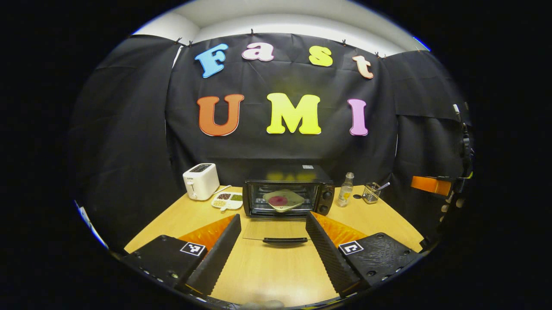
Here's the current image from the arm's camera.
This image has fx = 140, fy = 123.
Estimate the distance from the camera to point (265,222). 469 millimeters
What is the direct line distance between the oven seen at (287,175) and point (351,230)? 419 millimeters
Compared to point (234,235), how much farther from the lens is the oven seen at (287,175)? 393 millimeters
